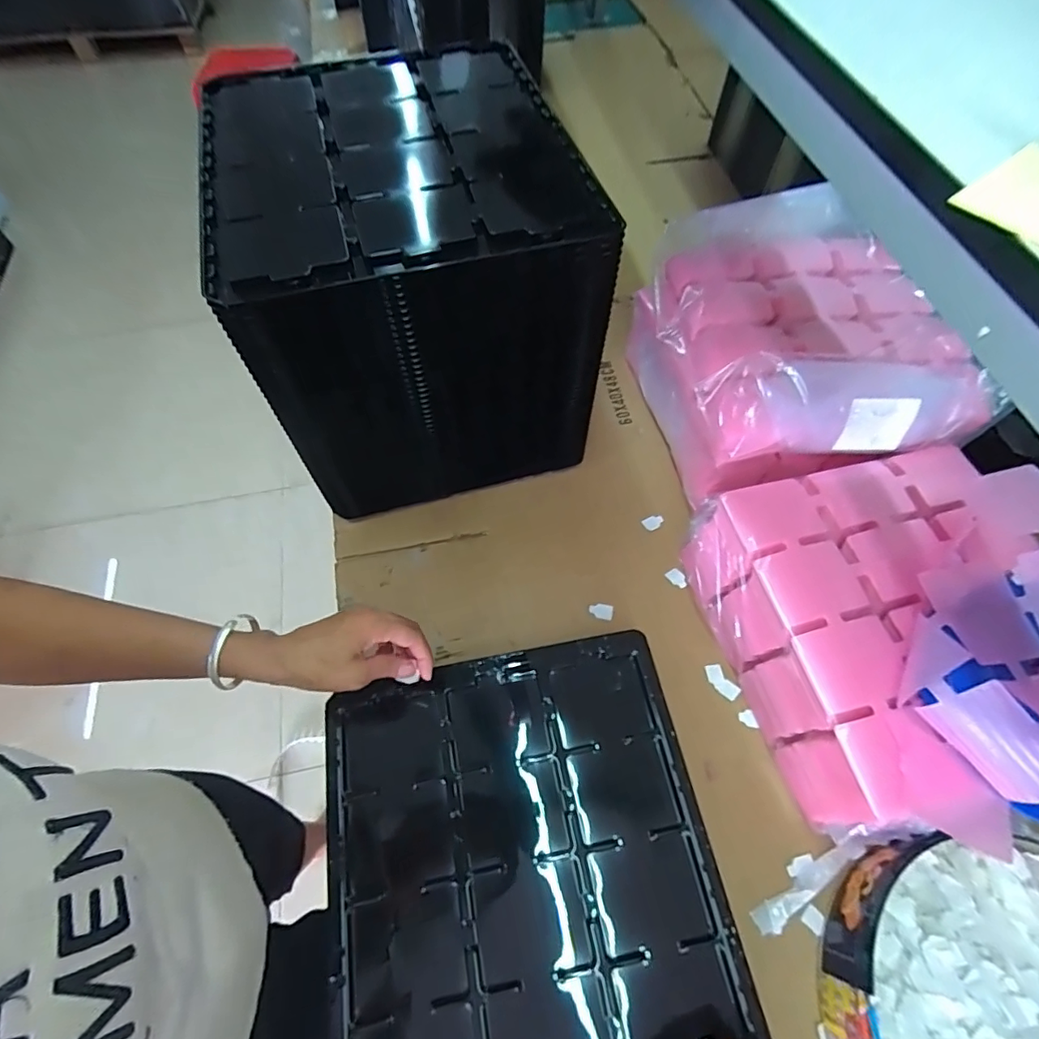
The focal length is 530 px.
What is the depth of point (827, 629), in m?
0.491
